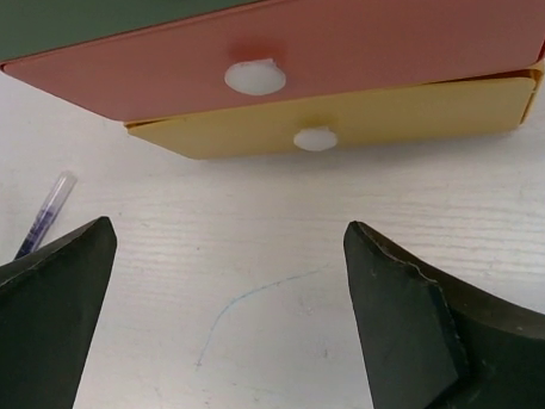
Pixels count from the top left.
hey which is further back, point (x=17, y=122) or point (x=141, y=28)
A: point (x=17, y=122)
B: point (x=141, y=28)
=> A
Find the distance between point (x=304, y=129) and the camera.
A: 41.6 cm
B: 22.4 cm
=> B
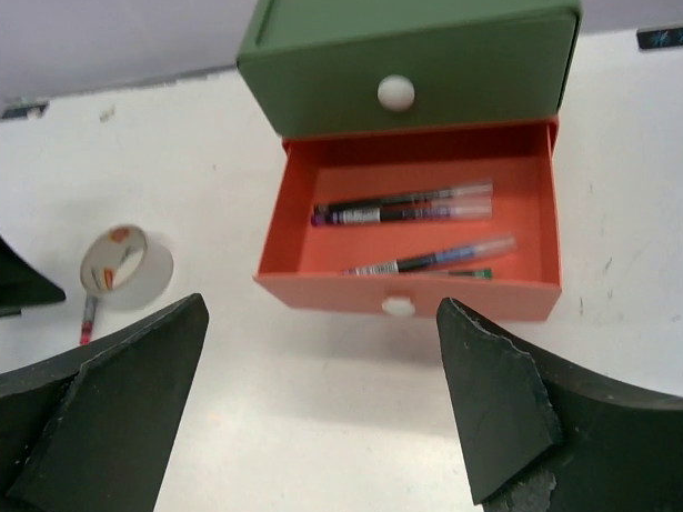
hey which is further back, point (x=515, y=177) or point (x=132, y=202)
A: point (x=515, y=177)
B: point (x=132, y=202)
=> B
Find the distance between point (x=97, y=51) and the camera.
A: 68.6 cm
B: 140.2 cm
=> A
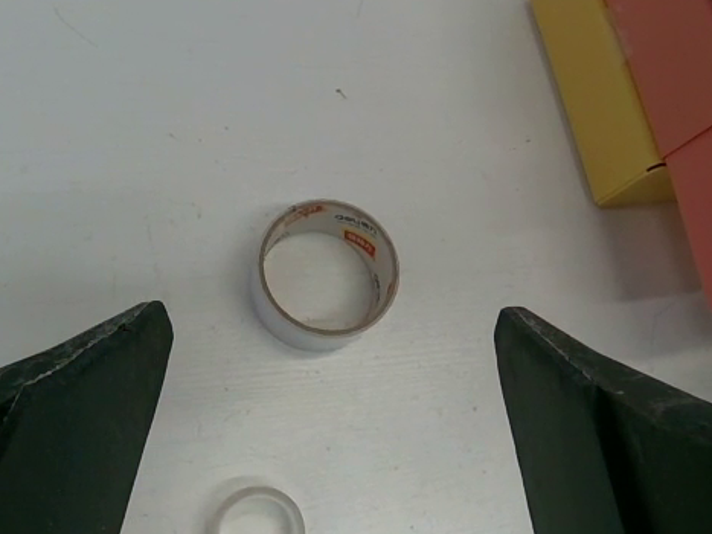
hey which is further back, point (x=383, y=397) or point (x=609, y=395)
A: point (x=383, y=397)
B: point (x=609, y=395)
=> A
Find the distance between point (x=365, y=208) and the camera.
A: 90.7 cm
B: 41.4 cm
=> B
